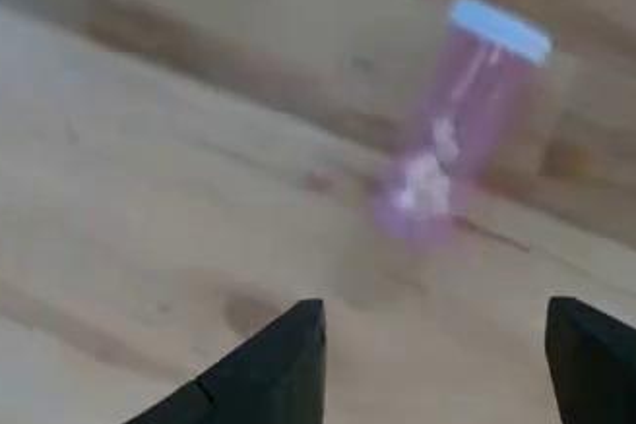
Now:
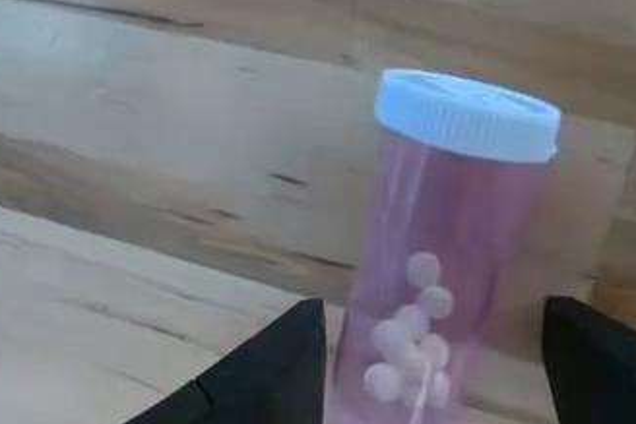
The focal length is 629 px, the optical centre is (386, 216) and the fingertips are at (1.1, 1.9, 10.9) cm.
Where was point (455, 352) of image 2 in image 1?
[455, 187]
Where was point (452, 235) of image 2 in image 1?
[468, 112]
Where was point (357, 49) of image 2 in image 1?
out of view
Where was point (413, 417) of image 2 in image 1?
[419, 226]
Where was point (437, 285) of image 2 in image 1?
[450, 140]
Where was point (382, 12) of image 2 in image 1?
out of view
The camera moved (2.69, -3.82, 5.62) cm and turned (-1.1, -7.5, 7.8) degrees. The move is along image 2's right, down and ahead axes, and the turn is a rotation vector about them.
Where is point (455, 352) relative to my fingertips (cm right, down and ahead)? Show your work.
Match in image 1: (455, 187)
Lens distortion: small
Corrected for the turn = (455, 187) rotated by (1.1, 7.5, -7.8) degrees = (534, 159)
Disparity in y = 159 - 352 = -193 px
Pixels from centre = 159 - 216 = -57 px
Depth = (focal length * move down - pixels from centre * move ahead) / disparity = (629 * (-3.82) - (-57) * 5.62) / (-193) = (-2402.78 - (-320.34)) / (-193) = -2082.44 / (-193) = 10.8 cm
Right of the camera = (x - centre x) * depth / focal length = (455 - 386) * 10.8 / 629 = 1.2 cm
Down from the camera = (y - centre y) * depth / focal length = (352 - 216) * 10.8 / 629 = 2.3 cm
From the fingertips = (right, down, depth) - fingertips = (1.2, 2.3, 10.8) - (1.1, 1.9, 10.9) = (0.1, 0.4, -0.1) cm
Between the fingers? yes
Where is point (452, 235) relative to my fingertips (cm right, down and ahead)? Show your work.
Match in image 1: (468, 112)
Lens distortion: small
Corrected for the turn = (468, 112) rotated by (1.1, 7.5, -7.8) degrees = (538, 81)
Disparity in y = 81 - 235 = -154 px
Pixels from centre = 81 - 216 = -135 px
Depth = (focal length * move down - pixels from centre * move ahead) / disparity = (629 * (-3.82) - (-135) * 5.62) / (-154) = (-2402.78 - (-758.7)) / (-154) = -1644.08 / (-154) = 10.7 cm
Right of the camera = (x - centre x) * depth / focal length = (452 - 386) * 10.7 / 629 = 1.1 cm
Down from the camera = (y - centre y) * depth / focal length = (235 - 216) * 10.7 / 629 = 0.3 cm
From the fingertips = (right, down, depth) - fingertips = (1.1, 0.3, 10.7) - (1.1, 1.9, 10.9) = (0.0, -1.6, -0.2) cm
Between the fingers? maybe
